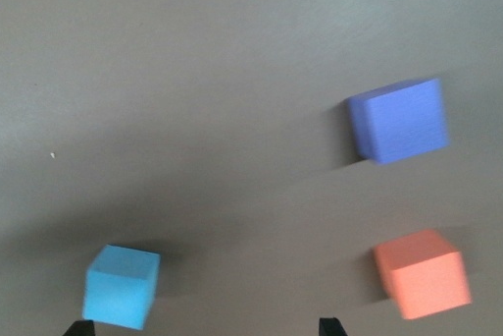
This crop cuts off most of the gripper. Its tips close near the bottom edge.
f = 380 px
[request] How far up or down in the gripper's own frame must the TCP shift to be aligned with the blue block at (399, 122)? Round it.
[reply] Up: 0.10 m.
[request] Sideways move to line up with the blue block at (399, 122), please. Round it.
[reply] Right: 0.16 m.
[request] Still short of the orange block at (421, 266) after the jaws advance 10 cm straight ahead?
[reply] Yep.
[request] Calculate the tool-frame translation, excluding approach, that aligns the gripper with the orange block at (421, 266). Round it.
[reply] Right: 0.20 m / down: 0.04 m.
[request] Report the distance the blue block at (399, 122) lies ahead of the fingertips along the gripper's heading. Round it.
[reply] 0.17 m.
